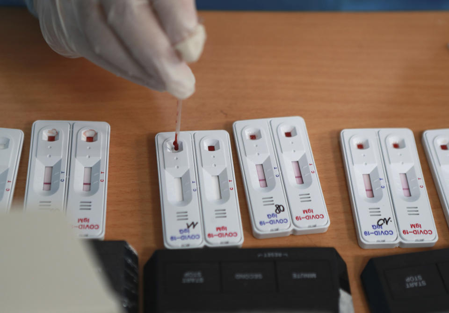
From this vantage point, how far off is point (172, 219)?
A) 33.2 cm
B) 119.2 cm
C) 50.8 cm
D) 77.8 cm
=> A)
What's the range from the camera to the plastic dropper?
A) 34.8 cm
B) 18.5 cm
C) 5.2 cm
D) 9.8 cm
=> A)
Tell me the distance between the camera and the rapid test cassette at (280, 177).
A) 35.0 cm
B) 21.4 cm
C) 57.2 cm
=> A)
i need the depth for point (72, 250)
A) 53.1 cm
B) 114.7 cm
C) 24.5 cm
=> C)
I'm wondering how far the plastic dropper at (177, 125) is from the rapid test cassette at (280, 177).
A) 6.4 cm
B) 2.2 cm
C) 3.8 cm
D) 1.3 cm
=> A)
How far are point (172, 219) and point (205, 260) from each other?
A) 1.4 cm
B) 3.0 cm
=> B)
What's the camera's distance to point (58, 154)?
A) 9.4 cm
B) 34.5 cm
C) 18.0 cm
=> B)
Range to point (205, 260)?
A) 65.6 cm
B) 31.7 cm
=> B)
